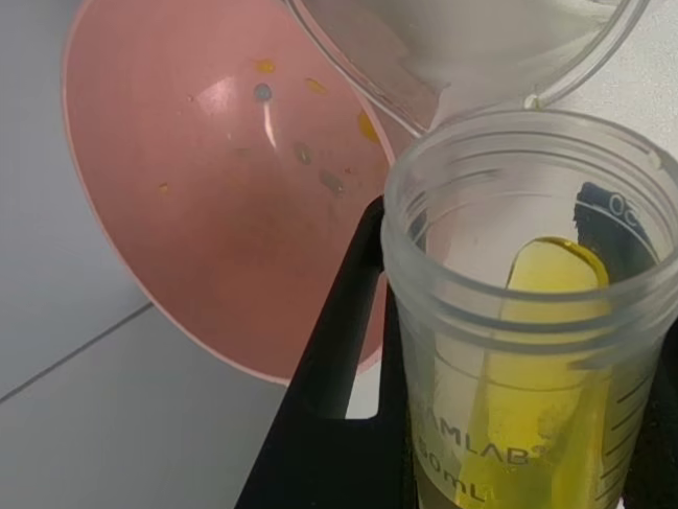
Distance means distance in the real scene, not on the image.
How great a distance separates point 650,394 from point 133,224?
23.6 cm

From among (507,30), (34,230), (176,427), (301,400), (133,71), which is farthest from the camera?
(176,427)

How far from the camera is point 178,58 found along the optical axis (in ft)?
0.86

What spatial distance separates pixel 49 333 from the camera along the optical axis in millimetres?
393

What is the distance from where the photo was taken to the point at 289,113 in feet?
0.92

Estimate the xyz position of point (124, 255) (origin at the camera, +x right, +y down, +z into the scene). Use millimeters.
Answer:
(-82, 0, 281)

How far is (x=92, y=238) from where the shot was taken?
388mm

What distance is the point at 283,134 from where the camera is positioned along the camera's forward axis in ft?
0.95

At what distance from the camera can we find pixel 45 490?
1.467 ft

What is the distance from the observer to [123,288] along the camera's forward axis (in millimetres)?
426

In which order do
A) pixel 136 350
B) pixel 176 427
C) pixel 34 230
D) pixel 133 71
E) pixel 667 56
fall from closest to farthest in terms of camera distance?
pixel 667 56 < pixel 133 71 < pixel 34 230 < pixel 136 350 < pixel 176 427

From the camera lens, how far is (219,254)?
0.964ft

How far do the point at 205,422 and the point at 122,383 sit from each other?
0.419 feet

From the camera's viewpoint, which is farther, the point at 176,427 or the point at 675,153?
the point at 176,427

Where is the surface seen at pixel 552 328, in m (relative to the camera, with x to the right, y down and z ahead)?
(0.024, 0.008, 0.074)

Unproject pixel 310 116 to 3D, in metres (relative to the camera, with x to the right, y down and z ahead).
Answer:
(-0.010, -0.056, 0.277)

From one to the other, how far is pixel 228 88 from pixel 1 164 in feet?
0.39

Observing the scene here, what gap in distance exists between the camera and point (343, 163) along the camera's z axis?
0.28m

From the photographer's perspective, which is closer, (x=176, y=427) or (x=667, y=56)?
(x=667, y=56)

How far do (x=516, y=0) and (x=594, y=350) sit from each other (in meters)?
0.17

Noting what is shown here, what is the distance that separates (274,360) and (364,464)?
0.19 metres

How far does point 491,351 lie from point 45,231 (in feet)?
1.07

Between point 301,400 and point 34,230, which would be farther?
point 34,230
